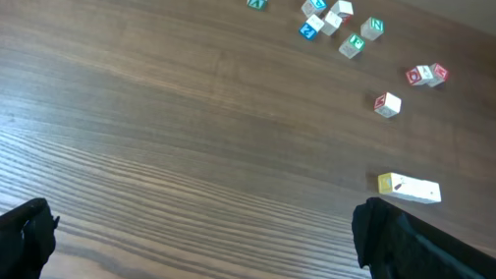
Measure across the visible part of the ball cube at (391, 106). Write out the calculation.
Physical size: about 4.2 cm
Edges: (377, 99), (399, 111)
Size in the image = sqrt((399 - 377)^2 + (111 - 99)^2) = 25 px
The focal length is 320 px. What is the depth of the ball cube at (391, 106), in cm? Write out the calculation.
Depth = focal length * physical size / size in the image = 320 * 4.2 / 25 = 53.8 cm
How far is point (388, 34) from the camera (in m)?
0.68
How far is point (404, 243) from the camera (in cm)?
7.6
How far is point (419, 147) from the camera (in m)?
0.57
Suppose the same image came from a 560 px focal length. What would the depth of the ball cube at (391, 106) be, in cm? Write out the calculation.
Depth = focal length * physical size / size in the image = 560 * 4.2 / 25 = 94.1 cm
